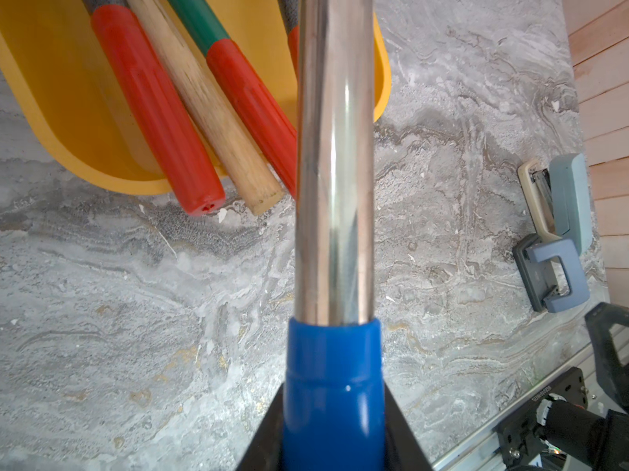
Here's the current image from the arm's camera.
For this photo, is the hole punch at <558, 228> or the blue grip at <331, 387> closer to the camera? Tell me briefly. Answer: the blue grip
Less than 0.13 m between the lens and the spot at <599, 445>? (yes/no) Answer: No.
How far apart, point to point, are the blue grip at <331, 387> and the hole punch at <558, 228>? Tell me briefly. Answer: Just about 0.471 m.
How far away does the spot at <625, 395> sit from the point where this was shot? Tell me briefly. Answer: Estimated at 0.160 m.
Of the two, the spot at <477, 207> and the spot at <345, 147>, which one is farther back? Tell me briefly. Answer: Farther: the spot at <477, 207>
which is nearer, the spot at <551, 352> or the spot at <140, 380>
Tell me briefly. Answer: Closer: the spot at <140, 380>
